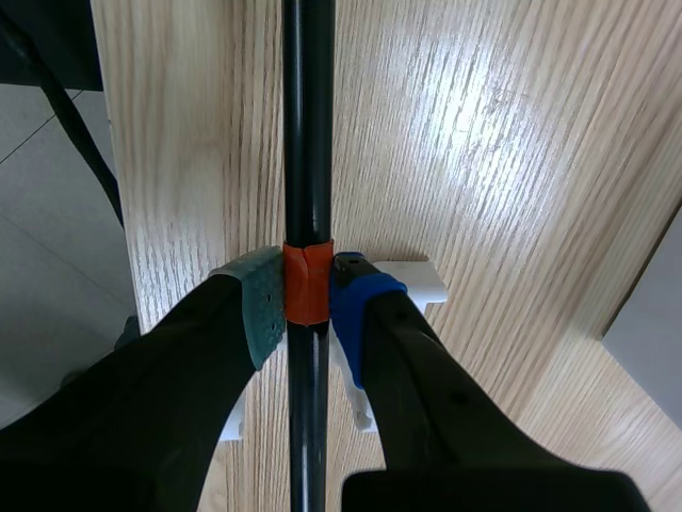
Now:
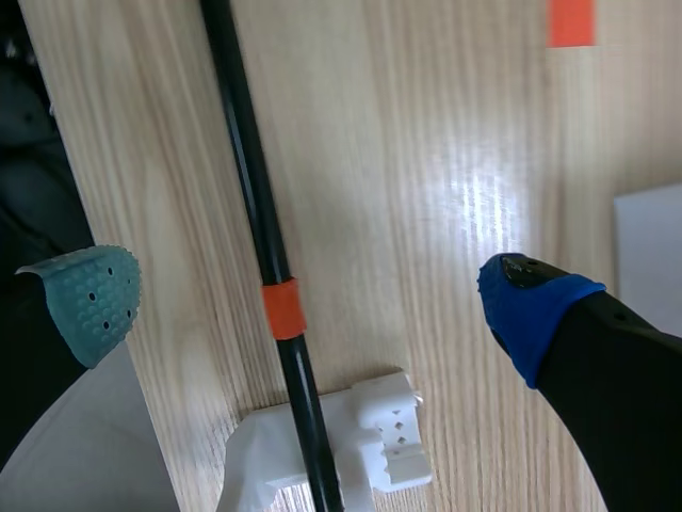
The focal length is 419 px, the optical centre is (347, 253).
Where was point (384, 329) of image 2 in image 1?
[427, 211]
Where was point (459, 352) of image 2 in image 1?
[490, 256]
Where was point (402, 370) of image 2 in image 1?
[428, 260]
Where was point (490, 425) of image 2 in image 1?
[485, 331]
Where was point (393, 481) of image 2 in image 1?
hidden
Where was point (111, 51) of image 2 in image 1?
out of view
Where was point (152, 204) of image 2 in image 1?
out of view
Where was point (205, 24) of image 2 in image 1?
out of view
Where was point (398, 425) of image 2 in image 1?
hidden
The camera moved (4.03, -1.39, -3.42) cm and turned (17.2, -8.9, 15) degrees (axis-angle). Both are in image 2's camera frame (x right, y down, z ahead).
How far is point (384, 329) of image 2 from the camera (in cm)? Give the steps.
In image 1: (427, 211)
Lens distortion: small
Corrected for the turn = (427, 211) rotated by (-17.2, 8.9, -15) degrees = (500, 308)
Shift in x = 500 − 384 = 116 px
Pixels from centre = 500 − 347 = 153 px
Depth = (focal length × move right − pixels from centre × move ahead) ÷ shift = (419 × 4.03 − 153 × (-3.42)) ÷ 116 = (1688.57 − (-523.26)) ÷ 116 = 2211.83 ÷ 116 = 19.1 cm
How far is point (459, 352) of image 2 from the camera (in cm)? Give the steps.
In image 1: (490, 256)
Lens distortion: small
Corrected for the turn = (490, 256) rotated by (-17.2, 8.9, -15) degrees = (587, 338)
Shift in x = 587 − 459 = 128 px
Pixels from centre = 587 − 347 = 240 px
Depth = (focal length × move right − pixels from centre × move ahead) ÷ shift = (419 × 4.03 − 240 × (-3.42)) ÷ 128 = (1688.57 − (-820.8)) ÷ 128 = 2509.37 ÷ 128 = 19.6 cm
